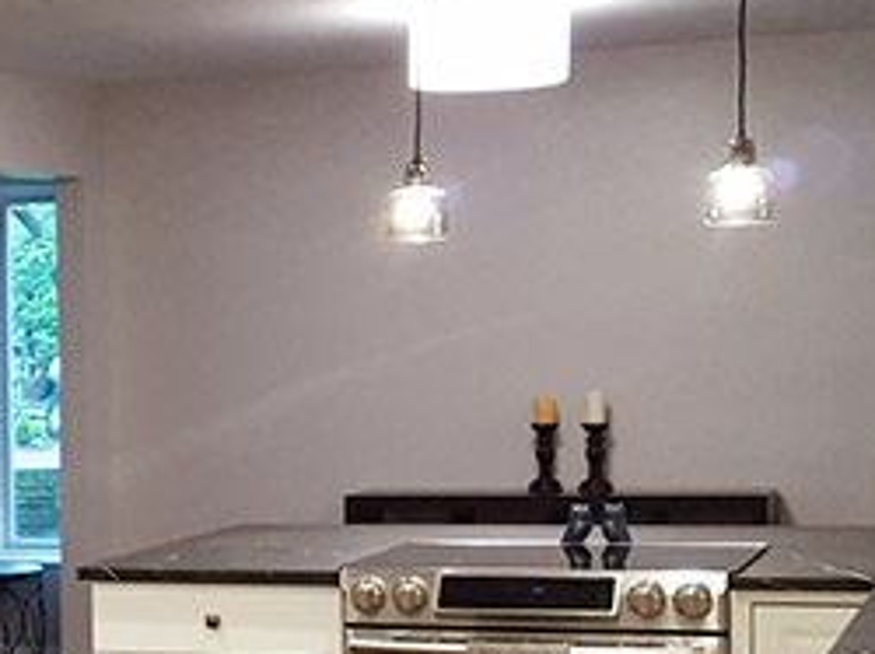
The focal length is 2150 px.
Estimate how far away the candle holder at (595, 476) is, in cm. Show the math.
Opposite edges: (589, 420), (600, 524)
True size ≈ 37.4 cm
Apparent size = √((600 - 589)² + (524 - 420)²) = 105 px
Depth = focal length · true size / apparent size = 2150 · 37.4 / 105 = 765.8 cm
